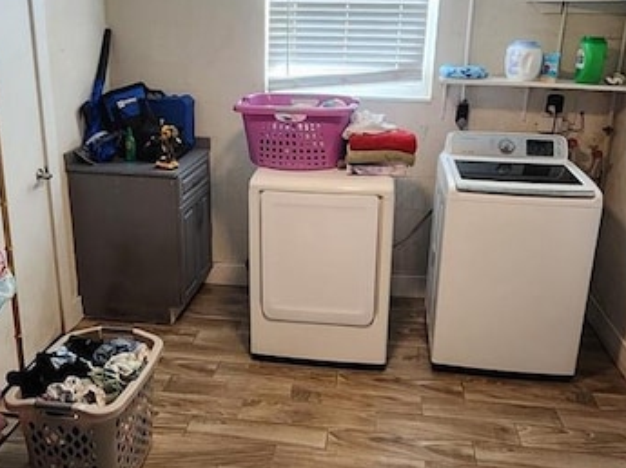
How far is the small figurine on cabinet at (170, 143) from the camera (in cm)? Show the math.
Edge pixels: (170, 124), (167, 170)
Physical span ~ 24.0 cm
Span in the image = sqrt((170 - 167)**2 + (170 - 124)**2) = 46 px
Focal length ~ 620 px
Depth = focal length * physical span / span in the image = 620 * 24.0 / 46 = 323.5 cm
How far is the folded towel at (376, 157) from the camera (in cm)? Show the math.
Edge pixels: (346, 157), (414, 158)
Physical span ~ 31.1 cm
Span in the image = sqrt((414 - 346)**2 + (158 - 157)**2) = 68 px
Depth = focal length * physical span / span in the image = 620 * 31.1 / 68 = 283.6 cm
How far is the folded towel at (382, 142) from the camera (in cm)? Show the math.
Edge pixels: (346, 138), (417, 142)
Physical span ~ 32.3 cm
Span in the image = sqrt((417 - 346)**2 + (142 - 138)**2) = 71 px
Depth = focal length * physical span / span in the image = 620 * 32.3 / 71 = 282.1 cm
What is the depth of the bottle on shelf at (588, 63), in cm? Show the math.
Edge pixels: (594, 36), (588, 84)
Physical span ~ 23.7 cm
Span in the image = sqrt((594 - 588)**2 + (84 - 36)**2) = 48 px
Depth = focal length * physical span / span in the image = 620 * 23.7 / 48 = 306.1 cm
